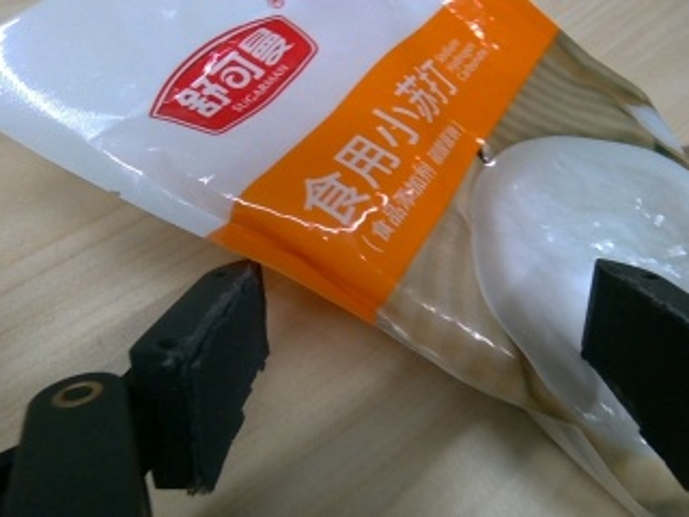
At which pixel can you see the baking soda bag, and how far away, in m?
(382, 171), 0.111 m

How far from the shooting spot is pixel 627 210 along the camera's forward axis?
0.382ft

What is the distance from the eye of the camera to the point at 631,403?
7.8 cm

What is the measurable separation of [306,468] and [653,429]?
2.77 inches

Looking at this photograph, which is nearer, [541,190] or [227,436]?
[227,436]

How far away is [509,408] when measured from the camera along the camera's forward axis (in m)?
0.118

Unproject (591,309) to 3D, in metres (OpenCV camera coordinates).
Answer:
(0.047, 0.010, 0.086)

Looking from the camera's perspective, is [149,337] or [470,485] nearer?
[149,337]

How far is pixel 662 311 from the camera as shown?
71 mm

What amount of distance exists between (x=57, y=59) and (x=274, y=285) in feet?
0.224

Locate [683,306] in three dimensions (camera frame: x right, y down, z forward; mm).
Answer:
(54, 8, 70)

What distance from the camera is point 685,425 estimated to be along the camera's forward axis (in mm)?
67

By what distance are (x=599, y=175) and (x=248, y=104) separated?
9.3cm

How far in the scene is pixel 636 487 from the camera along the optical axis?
89 millimetres

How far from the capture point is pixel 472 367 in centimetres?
10.3

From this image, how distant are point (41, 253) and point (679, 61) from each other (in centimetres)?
24.4

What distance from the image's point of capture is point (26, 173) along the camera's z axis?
122mm

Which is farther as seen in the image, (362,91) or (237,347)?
(362,91)
